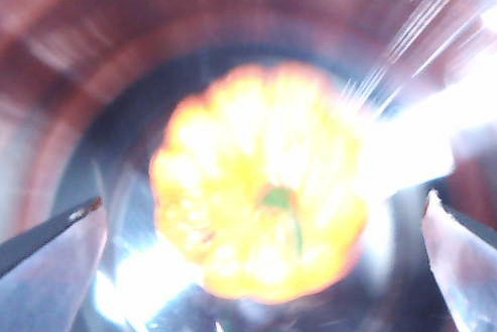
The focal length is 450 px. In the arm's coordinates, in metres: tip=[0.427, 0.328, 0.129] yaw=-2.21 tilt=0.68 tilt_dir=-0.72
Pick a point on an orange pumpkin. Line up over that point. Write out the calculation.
Orange pumpkin: at (259, 184)
Spot straight below the gripper: (262, 214)
Gap right in the picture ≈ -0.001 m
Gap up in the picture ≈ 0.009 m
Picture right, in the arm's axes = (cos(yaw), sin(yaw)) = (cos(-2.21), sin(-2.21)) = (-0.597, -0.803)
Picture up, in the arm's axes = (-sin(yaw), cos(yaw)) = (0.803, -0.597)
Move = gap right × picture right + gap up × picture up = -0.001 × (-0.597, -0.803) + 0.009 × (0.803, -0.597) = (0.008, -0.005) m
Goal = tip + move = (0.427, 0.328) + (0.008, -0.005) = (0.435, 0.323) m
Distance to move = √(0.008² + (-0.005)²) = 0.009 m
Already lined up (within 0.02 m)? 0.009 < 0.02, so yes
